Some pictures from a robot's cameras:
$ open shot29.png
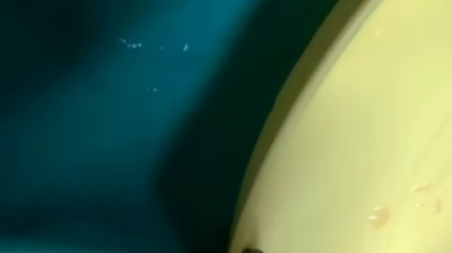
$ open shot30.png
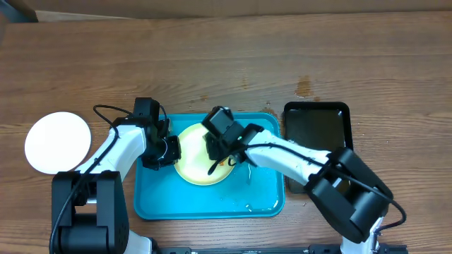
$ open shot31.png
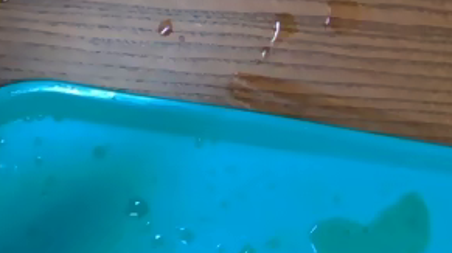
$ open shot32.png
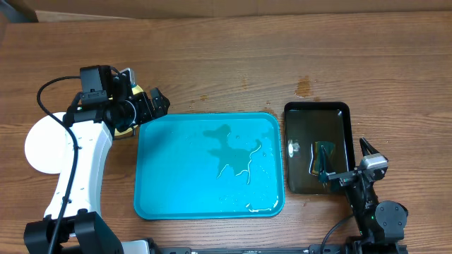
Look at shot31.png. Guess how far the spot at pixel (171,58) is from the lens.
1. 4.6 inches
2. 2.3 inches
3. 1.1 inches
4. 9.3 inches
4. 9.3 inches
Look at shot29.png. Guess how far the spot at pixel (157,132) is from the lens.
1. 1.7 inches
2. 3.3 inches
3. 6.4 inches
2. 3.3 inches
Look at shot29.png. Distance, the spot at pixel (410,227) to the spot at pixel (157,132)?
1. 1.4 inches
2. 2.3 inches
2. 2.3 inches
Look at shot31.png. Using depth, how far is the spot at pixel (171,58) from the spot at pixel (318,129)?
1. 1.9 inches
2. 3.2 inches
2. 3.2 inches
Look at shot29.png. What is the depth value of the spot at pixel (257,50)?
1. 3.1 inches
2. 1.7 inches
1. 3.1 inches
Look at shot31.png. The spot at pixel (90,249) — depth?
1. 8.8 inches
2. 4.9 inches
1. 8.8 inches
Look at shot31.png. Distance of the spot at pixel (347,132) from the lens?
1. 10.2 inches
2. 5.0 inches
1. 10.2 inches
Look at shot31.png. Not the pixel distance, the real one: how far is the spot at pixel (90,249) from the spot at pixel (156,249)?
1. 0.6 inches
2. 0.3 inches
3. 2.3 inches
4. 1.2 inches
4. 1.2 inches
